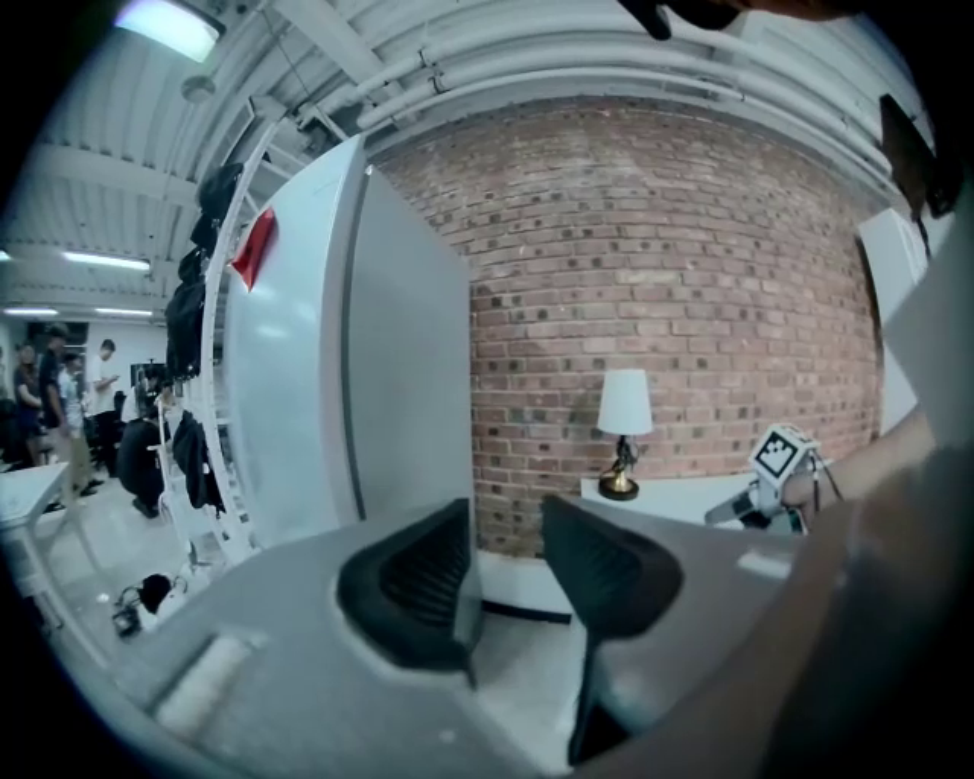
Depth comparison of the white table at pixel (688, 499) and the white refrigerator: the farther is the white table.
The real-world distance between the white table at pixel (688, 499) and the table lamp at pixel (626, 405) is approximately 14.2 inches.
